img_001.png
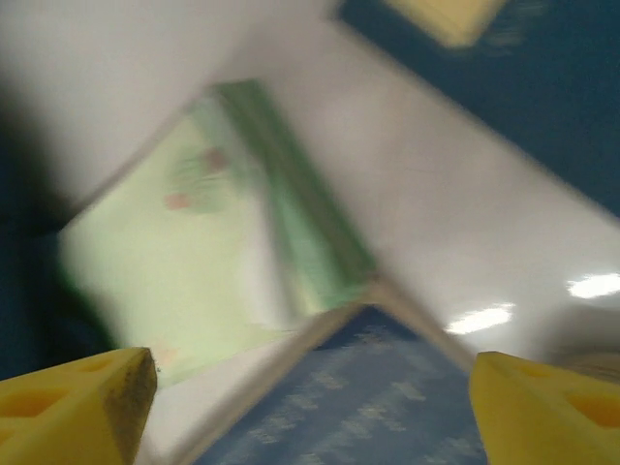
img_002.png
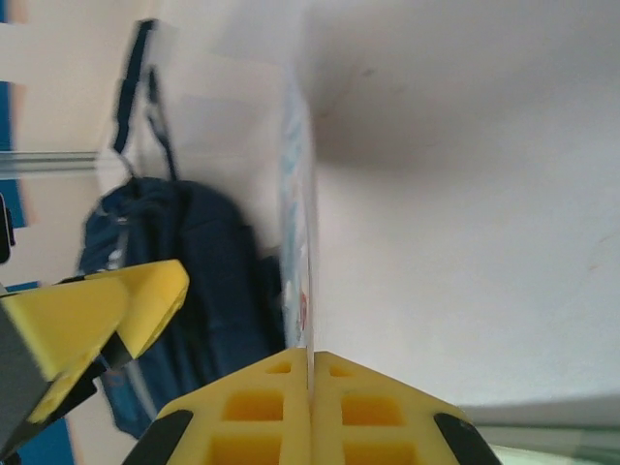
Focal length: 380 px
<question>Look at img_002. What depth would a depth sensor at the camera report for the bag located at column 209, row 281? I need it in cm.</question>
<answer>28.4</answer>
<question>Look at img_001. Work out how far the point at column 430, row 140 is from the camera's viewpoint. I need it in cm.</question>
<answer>13.6</answer>
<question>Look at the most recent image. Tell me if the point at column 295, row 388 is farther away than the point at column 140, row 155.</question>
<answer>nope</answer>
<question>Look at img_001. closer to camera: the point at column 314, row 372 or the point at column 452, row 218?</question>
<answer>point at column 452, row 218</answer>
